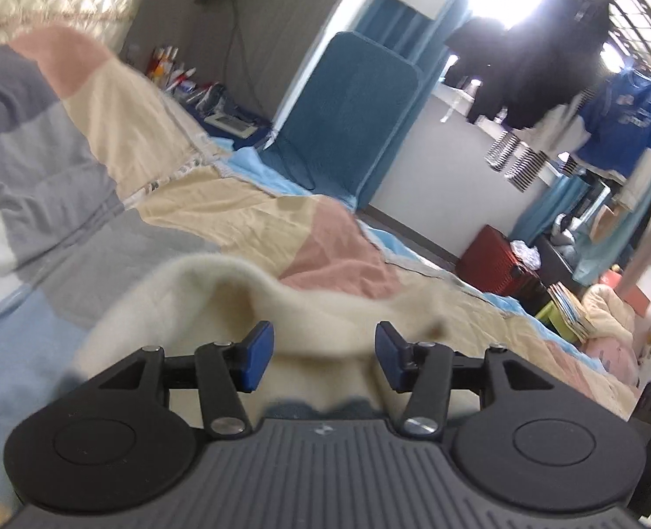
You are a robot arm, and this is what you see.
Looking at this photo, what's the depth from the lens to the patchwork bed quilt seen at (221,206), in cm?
38.4
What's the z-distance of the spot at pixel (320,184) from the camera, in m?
1.090
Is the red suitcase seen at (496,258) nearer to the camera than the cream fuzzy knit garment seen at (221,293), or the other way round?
cream fuzzy knit garment
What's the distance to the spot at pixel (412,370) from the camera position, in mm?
99
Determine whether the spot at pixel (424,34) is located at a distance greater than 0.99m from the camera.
yes
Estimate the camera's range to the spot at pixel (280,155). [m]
1.084
